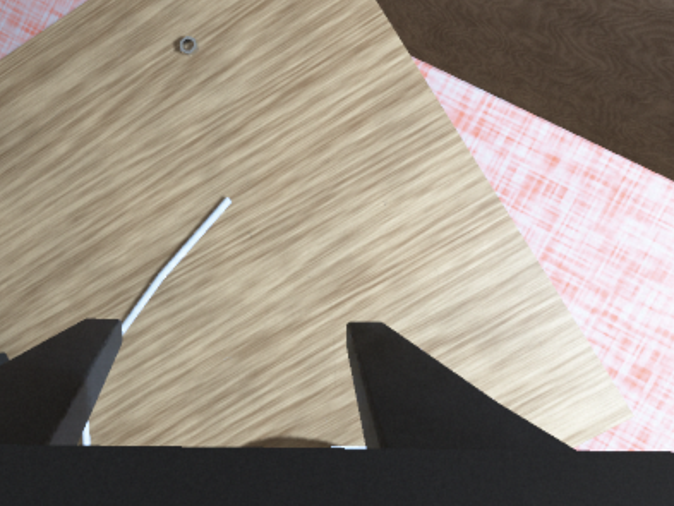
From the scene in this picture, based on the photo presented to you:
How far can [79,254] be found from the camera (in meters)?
0.406

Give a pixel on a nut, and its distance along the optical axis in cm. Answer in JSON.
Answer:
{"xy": [184, 42], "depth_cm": 39.7}

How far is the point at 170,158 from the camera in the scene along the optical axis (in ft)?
1.318

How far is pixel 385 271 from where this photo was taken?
0.391m

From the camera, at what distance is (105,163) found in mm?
405

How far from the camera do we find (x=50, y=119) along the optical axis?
1.339 ft

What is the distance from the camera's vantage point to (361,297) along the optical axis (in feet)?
1.286

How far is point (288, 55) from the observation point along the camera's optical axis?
39.6cm

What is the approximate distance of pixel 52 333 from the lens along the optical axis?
1.335 ft

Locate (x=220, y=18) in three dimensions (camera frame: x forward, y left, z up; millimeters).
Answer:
(400, 69, 138)

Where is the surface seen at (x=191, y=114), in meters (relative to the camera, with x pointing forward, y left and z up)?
(0.401, 0.086, 0.082)
